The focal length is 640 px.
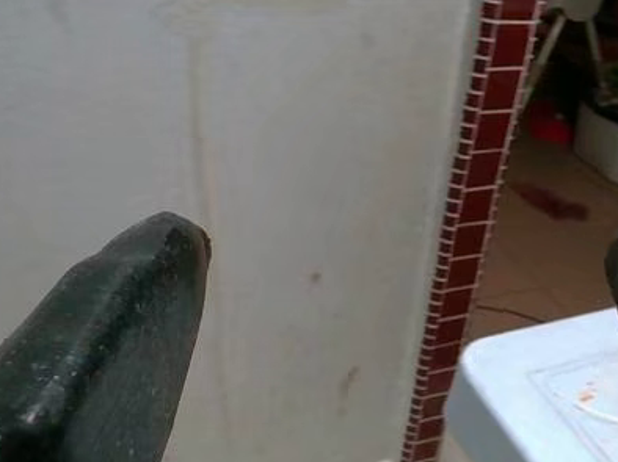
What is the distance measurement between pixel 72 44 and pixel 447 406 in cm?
46.5

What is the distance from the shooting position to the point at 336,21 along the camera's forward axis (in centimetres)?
64.5

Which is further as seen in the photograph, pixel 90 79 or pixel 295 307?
pixel 295 307

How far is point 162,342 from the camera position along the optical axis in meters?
0.082

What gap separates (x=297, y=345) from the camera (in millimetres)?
857

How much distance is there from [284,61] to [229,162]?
0.407 ft

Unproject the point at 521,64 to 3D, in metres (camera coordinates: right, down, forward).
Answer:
(0.238, -0.187, 0.697)

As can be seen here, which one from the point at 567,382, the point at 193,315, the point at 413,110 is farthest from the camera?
the point at 413,110

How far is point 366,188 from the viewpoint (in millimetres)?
764

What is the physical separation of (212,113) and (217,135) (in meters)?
0.025

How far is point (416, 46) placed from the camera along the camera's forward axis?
68.0 centimetres

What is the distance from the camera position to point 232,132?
68.0cm

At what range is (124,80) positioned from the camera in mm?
623

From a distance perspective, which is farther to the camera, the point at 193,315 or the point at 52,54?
the point at 52,54

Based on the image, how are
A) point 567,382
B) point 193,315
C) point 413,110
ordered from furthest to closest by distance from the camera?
1. point 413,110
2. point 567,382
3. point 193,315

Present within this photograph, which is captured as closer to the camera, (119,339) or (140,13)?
(119,339)

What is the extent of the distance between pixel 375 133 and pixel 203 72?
0.208 metres

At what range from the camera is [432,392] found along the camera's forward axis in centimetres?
94.1

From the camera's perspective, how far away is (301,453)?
963 mm

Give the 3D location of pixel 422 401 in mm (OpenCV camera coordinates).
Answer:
(168, 252, 949)

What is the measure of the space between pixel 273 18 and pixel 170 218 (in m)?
0.567

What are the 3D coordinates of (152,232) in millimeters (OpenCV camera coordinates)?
(-22, 0, 93)

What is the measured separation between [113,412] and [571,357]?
31.6 centimetres
